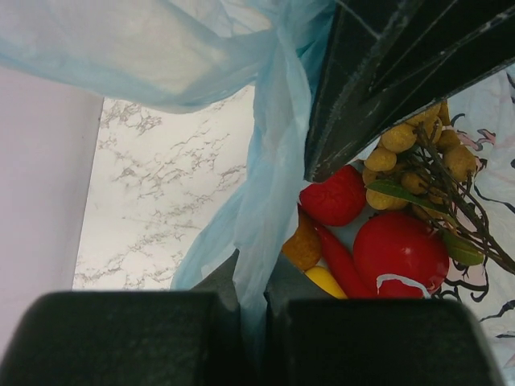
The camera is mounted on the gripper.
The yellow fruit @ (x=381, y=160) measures 22 mm across.
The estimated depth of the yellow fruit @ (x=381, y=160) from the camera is 263 mm.
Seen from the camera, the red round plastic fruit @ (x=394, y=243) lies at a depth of 278 mm.
